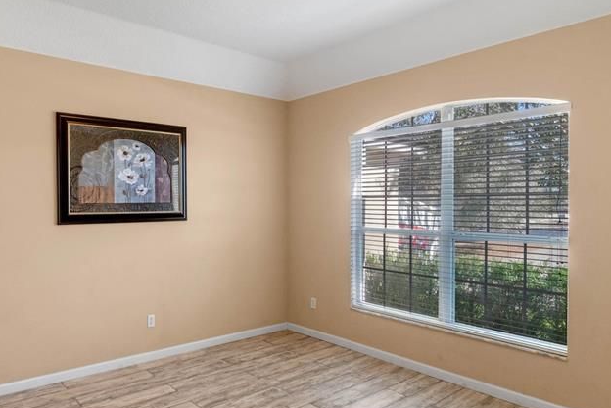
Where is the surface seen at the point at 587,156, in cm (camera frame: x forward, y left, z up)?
(311, -174, 30)

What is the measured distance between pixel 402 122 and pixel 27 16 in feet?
10.3

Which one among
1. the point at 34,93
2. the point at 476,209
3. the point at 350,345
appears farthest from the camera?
the point at 350,345

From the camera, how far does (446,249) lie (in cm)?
385

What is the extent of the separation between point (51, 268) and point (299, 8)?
275 centimetres

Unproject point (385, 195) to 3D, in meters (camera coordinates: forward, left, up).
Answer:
(4.25, -0.70, 0.08)

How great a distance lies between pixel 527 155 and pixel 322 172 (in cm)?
187

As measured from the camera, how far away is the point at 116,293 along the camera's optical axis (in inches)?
142

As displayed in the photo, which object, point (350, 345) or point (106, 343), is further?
point (350, 345)

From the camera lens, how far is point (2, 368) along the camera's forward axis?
9.72 ft

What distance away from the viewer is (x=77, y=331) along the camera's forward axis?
3357 mm

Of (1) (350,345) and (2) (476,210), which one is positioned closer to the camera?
(2) (476,210)

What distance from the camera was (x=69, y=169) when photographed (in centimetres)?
326

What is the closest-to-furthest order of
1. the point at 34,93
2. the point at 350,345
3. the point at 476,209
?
the point at 34,93
the point at 476,209
the point at 350,345

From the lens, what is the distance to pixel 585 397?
10.2ft

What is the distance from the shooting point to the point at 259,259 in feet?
15.6

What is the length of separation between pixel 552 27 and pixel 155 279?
3538mm

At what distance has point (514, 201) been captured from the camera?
3.48m

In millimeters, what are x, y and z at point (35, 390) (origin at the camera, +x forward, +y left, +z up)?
(3069, 2005, -1388)

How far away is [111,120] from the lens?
3.50 m

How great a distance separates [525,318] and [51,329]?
3509mm

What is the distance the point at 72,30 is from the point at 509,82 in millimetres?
3242

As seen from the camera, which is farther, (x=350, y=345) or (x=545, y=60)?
(x=350, y=345)
